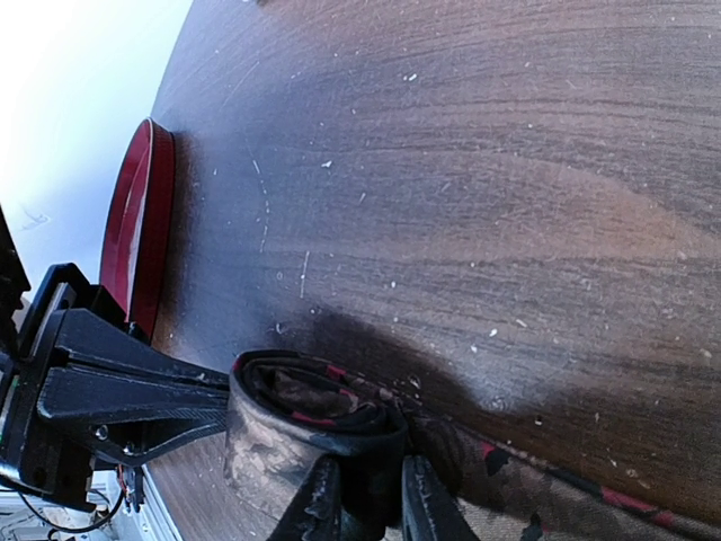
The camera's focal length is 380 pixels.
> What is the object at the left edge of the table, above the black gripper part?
It is a red, round object with a raised rim.
> Estimate the distance between the camera and the loose roll at pixel (295, 434). (in meters) Just the number.
0.087
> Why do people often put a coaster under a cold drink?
A coaster catches the moisture from the glass so it doesn't mark the surface underneath.
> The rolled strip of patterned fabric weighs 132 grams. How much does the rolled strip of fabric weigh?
It weighs 132 grams.
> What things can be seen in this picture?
There is a brown wood-grain table, a rolled strip of patterned fabric, a red rimmed object and black gripper parts.
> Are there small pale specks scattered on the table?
Yes, small pale specks are scattered across the tabletop.
